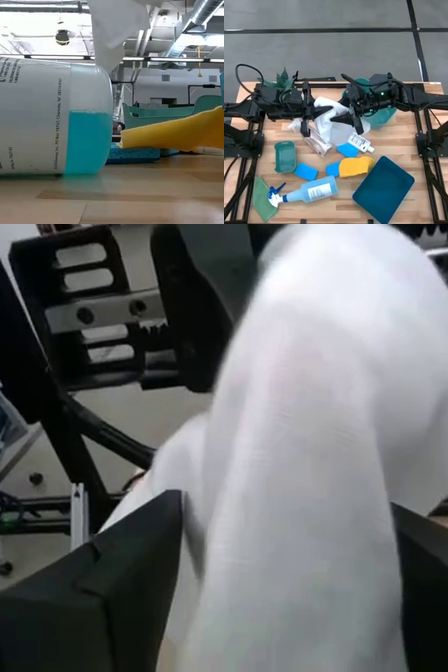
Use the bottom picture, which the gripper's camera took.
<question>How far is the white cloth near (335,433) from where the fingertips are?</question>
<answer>3.7 cm</answer>
